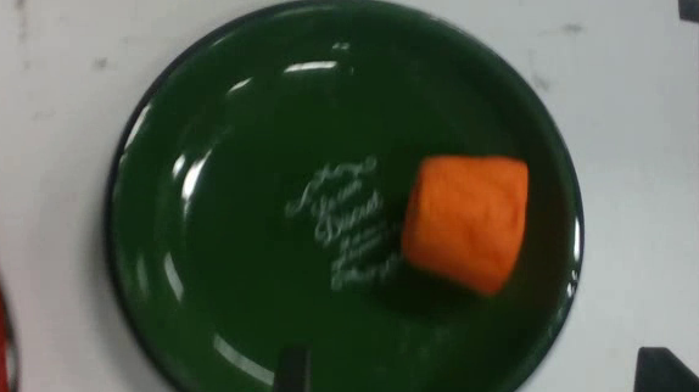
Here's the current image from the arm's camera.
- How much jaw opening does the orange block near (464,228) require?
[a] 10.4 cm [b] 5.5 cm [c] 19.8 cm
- [b] 5.5 cm
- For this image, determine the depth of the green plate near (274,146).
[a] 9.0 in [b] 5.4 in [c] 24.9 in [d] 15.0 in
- [d] 15.0 in
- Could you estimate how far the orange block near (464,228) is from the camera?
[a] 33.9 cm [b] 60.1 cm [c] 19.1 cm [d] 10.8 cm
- [a] 33.9 cm
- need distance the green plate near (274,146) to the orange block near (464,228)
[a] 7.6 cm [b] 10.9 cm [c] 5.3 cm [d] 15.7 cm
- [b] 10.9 cm
